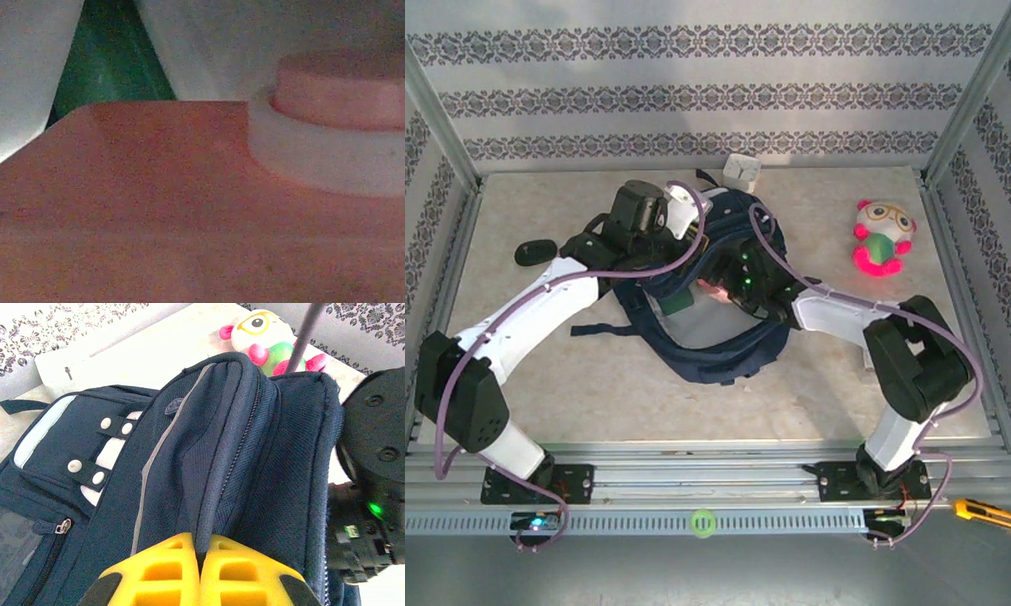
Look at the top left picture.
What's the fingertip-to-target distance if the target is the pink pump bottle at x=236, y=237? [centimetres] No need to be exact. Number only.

5

